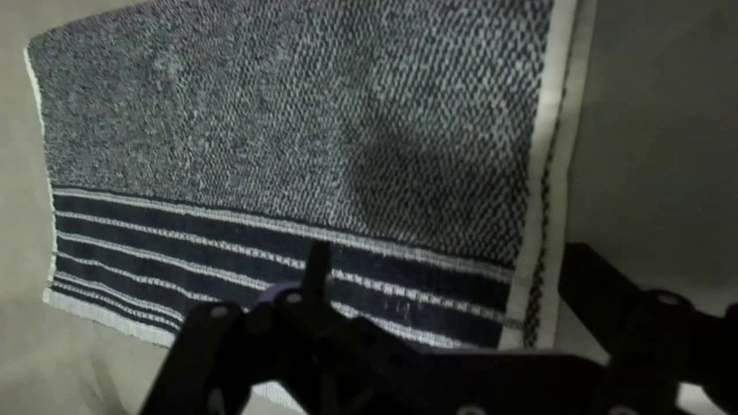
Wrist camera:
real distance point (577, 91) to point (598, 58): 0.015 m.
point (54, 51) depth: 0.341 m.
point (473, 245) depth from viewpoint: 0.186 m.
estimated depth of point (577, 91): 0.165 m.
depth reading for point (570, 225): 0.177 m.
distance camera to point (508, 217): 0.177 m.
